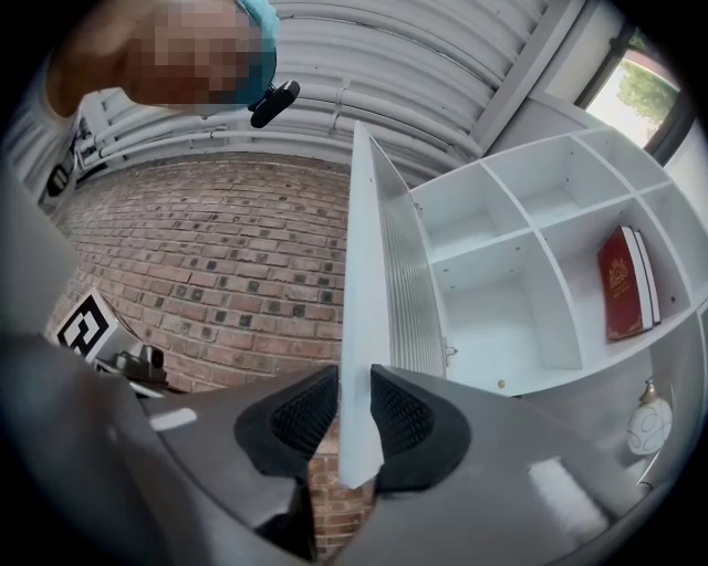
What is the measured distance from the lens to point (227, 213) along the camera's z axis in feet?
2.053

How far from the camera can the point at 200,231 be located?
0.555 m

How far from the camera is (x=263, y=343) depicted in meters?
0.458

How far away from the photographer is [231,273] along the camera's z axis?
1.714 ft

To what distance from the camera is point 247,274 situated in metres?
0.538

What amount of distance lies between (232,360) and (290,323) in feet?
0.702

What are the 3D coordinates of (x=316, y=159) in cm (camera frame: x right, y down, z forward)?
(-26.0, -85.3, 100.4)

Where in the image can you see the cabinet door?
(408, 278)

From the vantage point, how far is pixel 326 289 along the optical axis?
1.942 feet

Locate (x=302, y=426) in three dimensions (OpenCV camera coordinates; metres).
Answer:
(-0.025, 0.071, 0.064)

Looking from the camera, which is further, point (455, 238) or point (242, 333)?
point (455, 238)

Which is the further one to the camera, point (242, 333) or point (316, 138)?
point (316, 138)

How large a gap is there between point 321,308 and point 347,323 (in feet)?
1.497

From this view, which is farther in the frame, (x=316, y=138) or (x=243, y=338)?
(x=316, y=138)

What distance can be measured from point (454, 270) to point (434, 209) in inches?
11.69

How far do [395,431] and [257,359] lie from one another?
0.501 metres

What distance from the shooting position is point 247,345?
440mm

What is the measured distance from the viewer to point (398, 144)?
0.860 m
